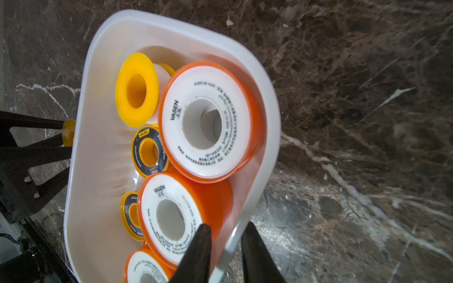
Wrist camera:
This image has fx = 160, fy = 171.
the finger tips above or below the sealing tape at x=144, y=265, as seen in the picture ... Above.
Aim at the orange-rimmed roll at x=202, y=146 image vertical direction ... Up.
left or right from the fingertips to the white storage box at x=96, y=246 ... Left.
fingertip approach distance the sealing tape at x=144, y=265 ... 0.015 meters.
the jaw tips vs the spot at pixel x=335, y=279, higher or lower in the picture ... Higher.
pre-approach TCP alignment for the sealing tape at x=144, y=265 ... Left 0.072 meters and down 0.066 meters.
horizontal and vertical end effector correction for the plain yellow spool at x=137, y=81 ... Left 0.077 meters and up 0.070 meters.
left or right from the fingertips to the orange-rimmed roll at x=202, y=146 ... Left.
